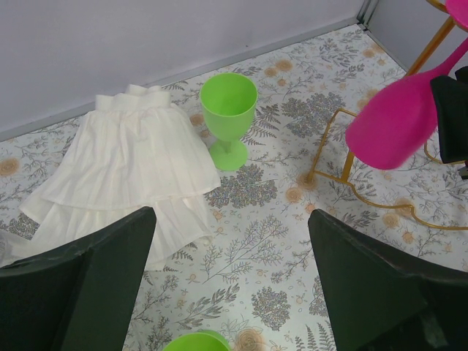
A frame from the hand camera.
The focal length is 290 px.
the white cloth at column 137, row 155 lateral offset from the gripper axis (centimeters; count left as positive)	16.2
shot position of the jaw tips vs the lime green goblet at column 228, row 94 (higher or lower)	lower
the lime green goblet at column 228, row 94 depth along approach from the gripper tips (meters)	0.309
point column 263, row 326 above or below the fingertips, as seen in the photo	below
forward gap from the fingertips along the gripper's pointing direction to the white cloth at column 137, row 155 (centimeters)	25.7
